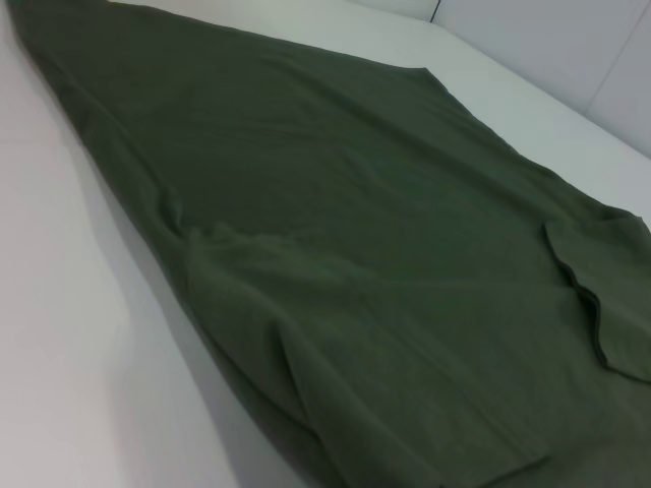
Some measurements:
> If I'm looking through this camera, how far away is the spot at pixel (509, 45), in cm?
113.3 cm
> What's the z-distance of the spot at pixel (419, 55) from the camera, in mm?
963 mm
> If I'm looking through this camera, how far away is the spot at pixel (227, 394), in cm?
26.5 cm
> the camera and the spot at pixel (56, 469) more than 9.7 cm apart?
Yes
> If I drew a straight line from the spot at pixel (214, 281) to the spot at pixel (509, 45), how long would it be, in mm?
993 mm
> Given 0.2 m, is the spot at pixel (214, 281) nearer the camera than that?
No
